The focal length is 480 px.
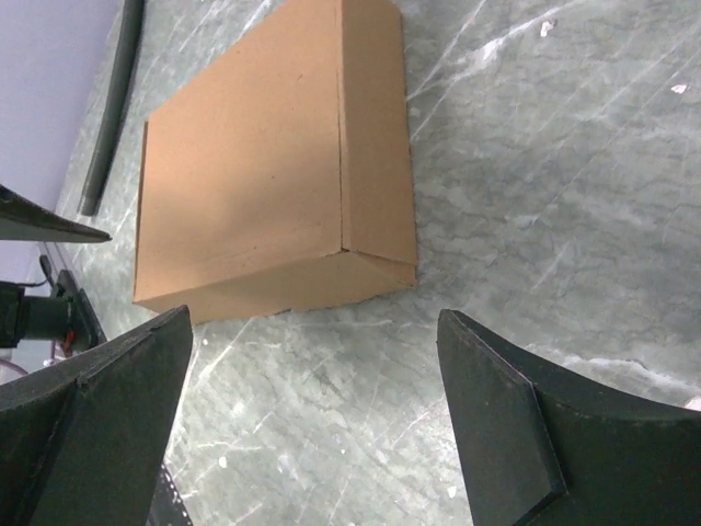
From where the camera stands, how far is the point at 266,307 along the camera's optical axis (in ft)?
1.177

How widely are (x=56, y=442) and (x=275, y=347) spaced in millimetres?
296

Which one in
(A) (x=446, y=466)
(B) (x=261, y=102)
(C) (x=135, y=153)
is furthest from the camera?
(C) (x=135, y=153)

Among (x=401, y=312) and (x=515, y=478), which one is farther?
(x=401, y=312)

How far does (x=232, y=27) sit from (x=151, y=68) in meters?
0.194

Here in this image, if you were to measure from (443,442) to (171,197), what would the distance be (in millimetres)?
278

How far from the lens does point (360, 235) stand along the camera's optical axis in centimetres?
25.2

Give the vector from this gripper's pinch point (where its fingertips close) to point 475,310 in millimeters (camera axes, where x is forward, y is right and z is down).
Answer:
(111, 79, 8)

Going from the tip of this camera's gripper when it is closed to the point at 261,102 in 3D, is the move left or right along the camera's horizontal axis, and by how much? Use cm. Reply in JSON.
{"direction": "left", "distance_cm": 4.9}

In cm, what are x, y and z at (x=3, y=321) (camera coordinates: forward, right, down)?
(58.9, -44.6, 7.5)

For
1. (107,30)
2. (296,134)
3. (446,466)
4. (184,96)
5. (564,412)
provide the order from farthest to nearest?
(107,30) > (184,96) > (296,134) > (446,466) > (564,412)

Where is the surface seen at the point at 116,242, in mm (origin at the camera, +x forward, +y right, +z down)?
(620, -312, -27)

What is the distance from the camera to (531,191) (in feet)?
0.813

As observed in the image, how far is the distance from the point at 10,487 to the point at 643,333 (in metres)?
0.224

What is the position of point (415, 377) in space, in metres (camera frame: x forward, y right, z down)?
(0.280, 0.038, 0.067)

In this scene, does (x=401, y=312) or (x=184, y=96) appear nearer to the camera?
(x=401, y=312)

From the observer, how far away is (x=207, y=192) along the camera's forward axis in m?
0.347

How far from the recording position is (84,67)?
0.785 metres

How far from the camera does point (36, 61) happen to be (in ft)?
2.429

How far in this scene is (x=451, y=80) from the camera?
291mm

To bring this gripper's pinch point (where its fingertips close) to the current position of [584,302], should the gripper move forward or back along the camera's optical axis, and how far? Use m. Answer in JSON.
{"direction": "forward", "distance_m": 0.075}

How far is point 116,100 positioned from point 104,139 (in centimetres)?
5.7

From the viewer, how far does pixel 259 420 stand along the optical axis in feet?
1.214

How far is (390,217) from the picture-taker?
275 mm

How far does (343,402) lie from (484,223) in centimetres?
14.7

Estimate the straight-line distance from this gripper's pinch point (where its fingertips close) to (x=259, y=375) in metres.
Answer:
0.247

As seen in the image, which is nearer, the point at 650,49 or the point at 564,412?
the point at 564,412
